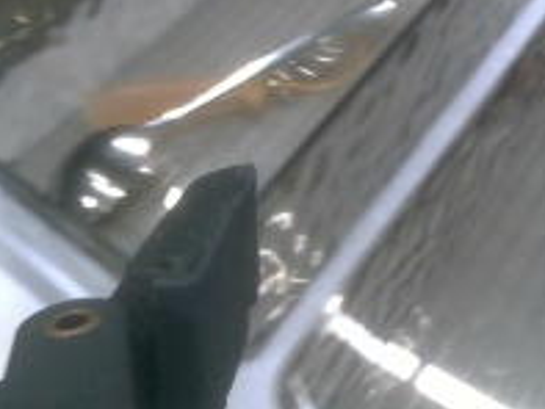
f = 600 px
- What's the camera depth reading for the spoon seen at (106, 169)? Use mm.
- Somewhere near 274 mm.
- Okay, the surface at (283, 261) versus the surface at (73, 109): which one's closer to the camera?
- Pretty sure it's the surface at (283, 261).
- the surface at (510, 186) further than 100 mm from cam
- yep
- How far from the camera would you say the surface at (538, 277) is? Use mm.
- 219 mm or so.
